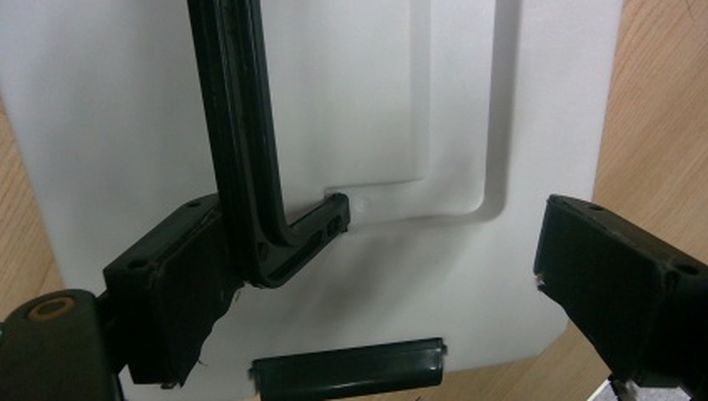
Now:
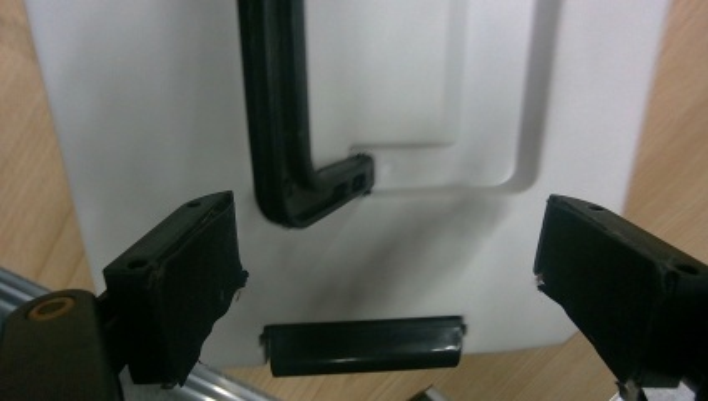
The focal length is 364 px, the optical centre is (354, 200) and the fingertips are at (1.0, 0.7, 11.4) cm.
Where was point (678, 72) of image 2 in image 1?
[634, 93]
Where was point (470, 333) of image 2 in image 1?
[449, 353]
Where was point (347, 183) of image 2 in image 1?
[323, 229]
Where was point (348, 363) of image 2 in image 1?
[336, 389]
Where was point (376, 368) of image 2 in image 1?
[363, 392]
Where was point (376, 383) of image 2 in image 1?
out of view
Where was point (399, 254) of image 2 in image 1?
[379, 284]
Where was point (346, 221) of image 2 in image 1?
[326, 259]
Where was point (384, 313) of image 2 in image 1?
[368, 339]
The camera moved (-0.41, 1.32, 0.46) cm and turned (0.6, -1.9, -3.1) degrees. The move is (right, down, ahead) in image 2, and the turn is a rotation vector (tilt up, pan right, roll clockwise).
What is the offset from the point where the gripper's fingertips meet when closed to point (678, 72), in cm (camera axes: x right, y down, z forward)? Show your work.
Match in image 1: (634, 93)
Lens distortion: small
Corrected for the turn = (634, 93) rotated by (-0.6, 1.9, 3.1) degrees = (658, 110)
Shift in y = 110 - 72 = 38 px
Pixels from centre = 110 - 200 = -90 px
Depth = (focal length * move down - pixels from centre * move ahead) / shift = (364 * 1.32 - (-90) * 0.46) / 38 = (480.48 - (-41.4)) / 38 = 521.88 / 38 = 13.7 cm
Right of the camera = (x - centre x) * depth / focal length = (678 - 354) * 13.7 / 364 = 12.2 cm
Down from the camera = (y - centre y) * depth / focal length = (72 - 200) * 13.7 / 364 = -4.8 cm
Offset = (right, down, depth) - fingertips = (12.2, -4.8, 13.7) - (1.0, 0.7, 11.4) = (11.2, -5.5, 2.3) cm
Would the fingertips close on that exact spot? no
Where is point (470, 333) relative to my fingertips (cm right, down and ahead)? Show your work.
Match in image 1: (449, 353)
Lens distortion: small
Corrected for the turn = (449, 353) rotated by (-0.6, 1.9, 3.1) degrees = (454, 364)
Shift in y = 364 - 333 = 31 px
Pixels from centre = 364 - 200 = 164 px
Depth = (focal length * move down - pixels from centre * move ahead) / shift = (364 * 1.32 - 164 * 0.46) / 31 = (480.48 - 75.44) / 31 = 405.04 / 31 = 13.1 cm
Right of the camera = (x - centre x) * depth / focal length = (470 - 354) * 13.1 / 364 = 4.2 cm
Down from the camera = (y - centre y) * depth / focal length = (333 - 200) * 13.1 / 364 = 4.8 cm
Offset = (right, down, depth) - fingertips = (4.2, 4.8, 13.1) - (1.0, 0.7, 11.4) = (3.2, 4.1, 1.7) cm
Would the fingertips close on that exact spot? no
